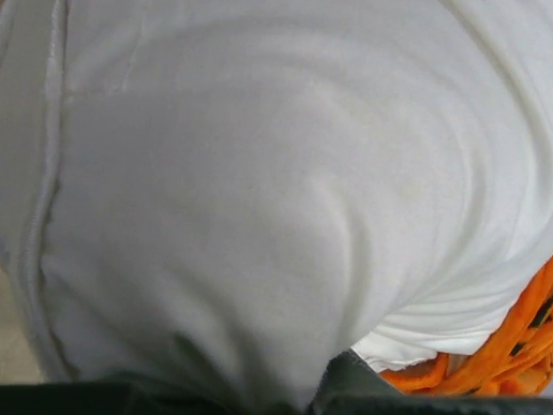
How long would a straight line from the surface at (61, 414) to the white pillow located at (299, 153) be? 56 mm
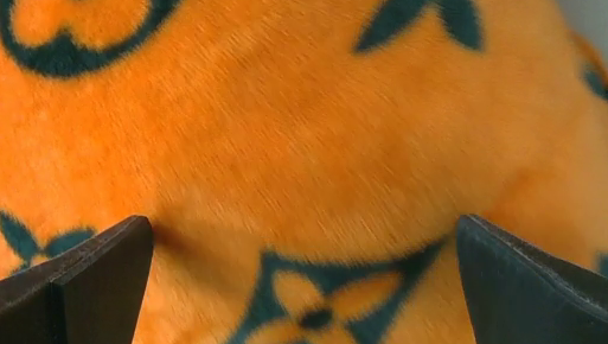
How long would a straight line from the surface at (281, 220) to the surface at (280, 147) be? 20 mm
